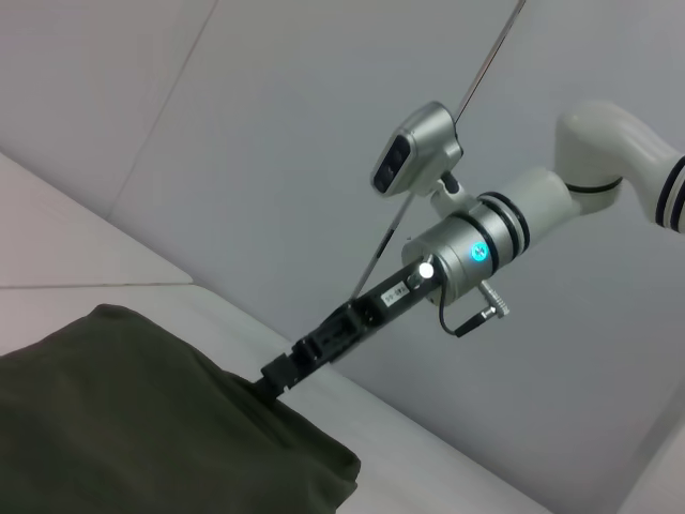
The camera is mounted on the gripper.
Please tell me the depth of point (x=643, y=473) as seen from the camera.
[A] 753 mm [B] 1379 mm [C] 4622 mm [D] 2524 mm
[A]
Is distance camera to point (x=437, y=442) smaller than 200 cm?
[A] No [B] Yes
[B]
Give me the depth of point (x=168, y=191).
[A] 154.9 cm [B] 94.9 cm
[B]
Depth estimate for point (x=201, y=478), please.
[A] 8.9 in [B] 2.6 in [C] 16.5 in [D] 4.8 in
[C]
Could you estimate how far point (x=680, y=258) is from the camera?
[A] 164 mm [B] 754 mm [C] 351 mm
[B]
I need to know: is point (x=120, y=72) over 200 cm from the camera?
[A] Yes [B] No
[B]
